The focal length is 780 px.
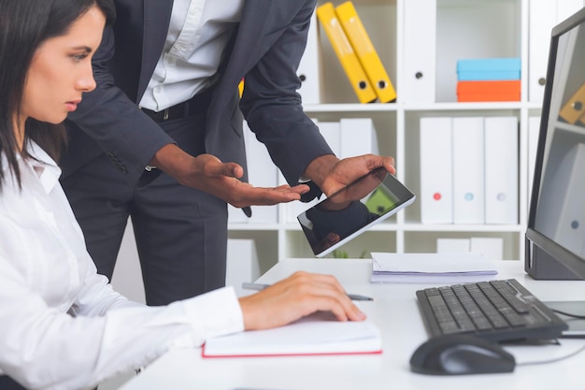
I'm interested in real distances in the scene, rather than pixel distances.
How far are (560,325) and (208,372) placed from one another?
15.1 inches

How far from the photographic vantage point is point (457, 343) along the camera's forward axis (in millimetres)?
750

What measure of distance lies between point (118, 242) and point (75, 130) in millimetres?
261

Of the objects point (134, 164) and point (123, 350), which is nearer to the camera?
point (123, 350)

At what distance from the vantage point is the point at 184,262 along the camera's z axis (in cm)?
176

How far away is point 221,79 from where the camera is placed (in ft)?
5.61

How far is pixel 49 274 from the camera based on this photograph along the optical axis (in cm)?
105

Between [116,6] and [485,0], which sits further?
[485,0]

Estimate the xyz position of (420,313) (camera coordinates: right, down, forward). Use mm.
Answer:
(177, 163, 1073)

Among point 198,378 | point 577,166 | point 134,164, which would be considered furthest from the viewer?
point 134,164

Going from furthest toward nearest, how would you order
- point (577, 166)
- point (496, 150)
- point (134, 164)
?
point (496, 150)
point (134, 164)
point (577, 166)

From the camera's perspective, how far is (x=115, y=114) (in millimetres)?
1547

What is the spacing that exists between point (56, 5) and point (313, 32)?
1.55 metres

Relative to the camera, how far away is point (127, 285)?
3.12 m

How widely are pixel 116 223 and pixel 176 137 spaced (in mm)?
231

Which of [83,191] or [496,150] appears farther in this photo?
[496,150]

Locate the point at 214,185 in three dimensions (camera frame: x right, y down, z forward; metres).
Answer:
(-0.15, -0.02, 1.48)

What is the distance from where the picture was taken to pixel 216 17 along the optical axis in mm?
1626

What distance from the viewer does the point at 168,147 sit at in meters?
1.53

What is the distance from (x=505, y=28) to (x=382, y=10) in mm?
441

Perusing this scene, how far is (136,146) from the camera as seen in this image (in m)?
1.53

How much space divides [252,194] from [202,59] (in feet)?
1.33

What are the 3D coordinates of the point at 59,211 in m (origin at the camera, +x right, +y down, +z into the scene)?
(-0.36, 0.03, 1.22)
